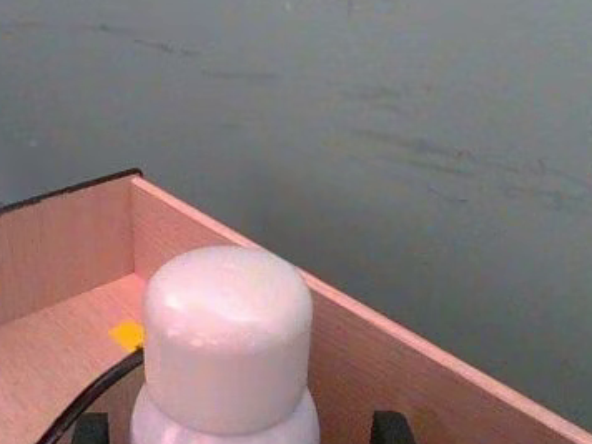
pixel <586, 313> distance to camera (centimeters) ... 28
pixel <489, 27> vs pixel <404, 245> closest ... pixel <489, 27>
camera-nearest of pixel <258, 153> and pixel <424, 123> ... pixel <424, 123>
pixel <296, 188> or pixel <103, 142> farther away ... pixel <103, 142>
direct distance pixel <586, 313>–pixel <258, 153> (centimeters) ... 17
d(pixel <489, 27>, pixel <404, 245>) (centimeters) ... 11
